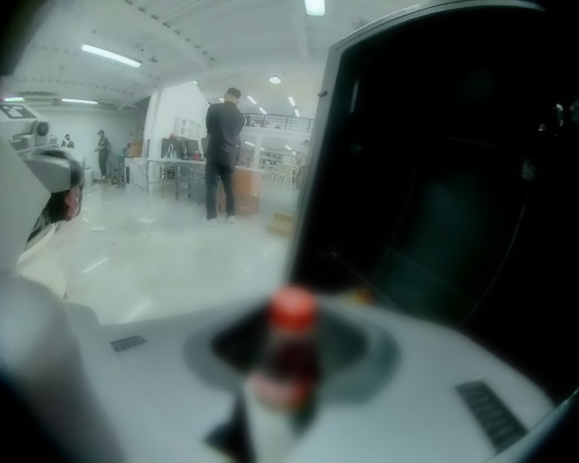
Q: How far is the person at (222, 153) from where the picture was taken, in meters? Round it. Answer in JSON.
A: {"result_m": 1.6}
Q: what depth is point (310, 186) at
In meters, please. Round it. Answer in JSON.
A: {"result_m": 0.2}
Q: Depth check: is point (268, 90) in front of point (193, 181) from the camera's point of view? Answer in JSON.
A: {"result": false}
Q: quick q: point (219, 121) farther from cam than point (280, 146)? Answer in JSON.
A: {"result": false}
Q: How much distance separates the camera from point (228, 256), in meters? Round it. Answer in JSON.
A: {"result_m": 1.4}
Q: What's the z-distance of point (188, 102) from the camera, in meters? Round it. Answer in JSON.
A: {"result_m": 3.3}
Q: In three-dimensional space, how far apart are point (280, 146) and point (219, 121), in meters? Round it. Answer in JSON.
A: {"result_m": 3.4}
